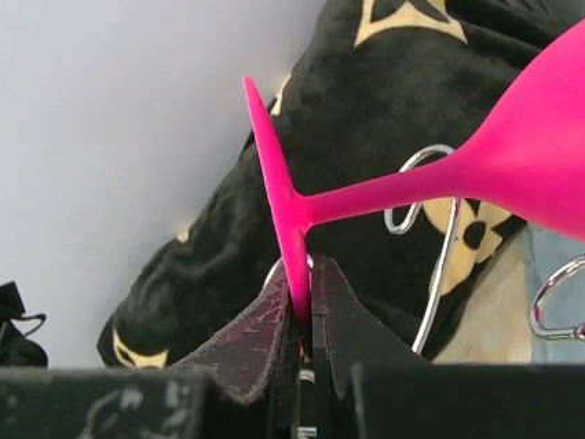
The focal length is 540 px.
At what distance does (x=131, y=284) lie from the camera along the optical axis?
0.770 metres

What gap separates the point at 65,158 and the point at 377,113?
0.388m

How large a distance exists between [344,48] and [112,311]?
0.495 m

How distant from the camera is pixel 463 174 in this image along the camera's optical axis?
13.5 centimetres

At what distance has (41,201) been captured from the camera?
685 mm

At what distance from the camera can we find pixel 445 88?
1.662ft

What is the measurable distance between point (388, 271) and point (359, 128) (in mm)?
150

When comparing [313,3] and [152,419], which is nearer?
[152,419]

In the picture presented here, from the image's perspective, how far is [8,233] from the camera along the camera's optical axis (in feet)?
2.271

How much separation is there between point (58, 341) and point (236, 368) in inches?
31.12

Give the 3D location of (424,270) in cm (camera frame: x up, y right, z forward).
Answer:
(-5.3, 13.8, 55.8)

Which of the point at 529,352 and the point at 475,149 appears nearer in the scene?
the point at 475,149

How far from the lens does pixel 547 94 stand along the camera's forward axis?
128 mm

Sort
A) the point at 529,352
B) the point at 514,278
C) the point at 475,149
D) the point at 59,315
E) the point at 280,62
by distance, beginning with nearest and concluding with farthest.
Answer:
the point at 475,149, the point at 529,352, the point at 514,278, the point at 280,62, the point at 59,315

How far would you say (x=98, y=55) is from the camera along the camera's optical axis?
24.46 inches

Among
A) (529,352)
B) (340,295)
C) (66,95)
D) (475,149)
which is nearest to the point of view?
(340,295)

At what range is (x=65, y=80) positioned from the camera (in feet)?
2.050

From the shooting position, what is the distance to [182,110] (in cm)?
67.5

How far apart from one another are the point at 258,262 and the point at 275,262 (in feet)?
0.070

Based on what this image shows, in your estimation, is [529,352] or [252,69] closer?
[529,352]

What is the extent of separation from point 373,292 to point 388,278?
0.022 metres

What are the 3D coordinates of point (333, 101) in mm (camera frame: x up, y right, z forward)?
(120, 42, 539)

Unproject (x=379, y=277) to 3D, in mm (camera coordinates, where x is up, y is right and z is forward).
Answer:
(-59, 90, 556)
